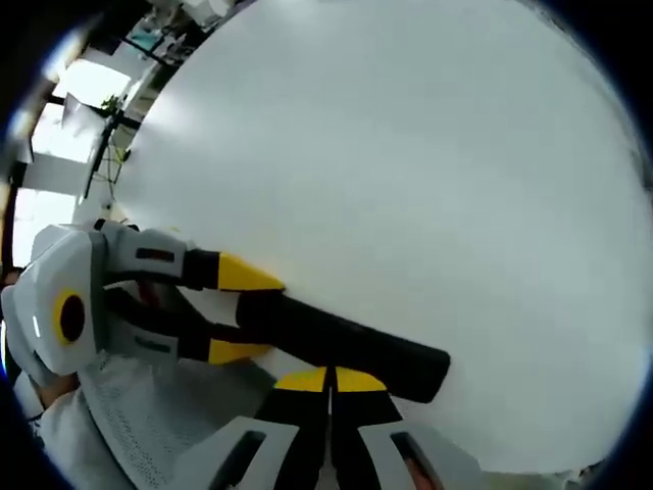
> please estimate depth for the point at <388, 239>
0.135 m
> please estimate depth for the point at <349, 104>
0.146 m
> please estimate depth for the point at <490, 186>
0.111 m
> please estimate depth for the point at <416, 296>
0.127 m
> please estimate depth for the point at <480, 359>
0.109 m
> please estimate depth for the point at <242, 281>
0.129 m
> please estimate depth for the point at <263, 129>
0.174 m
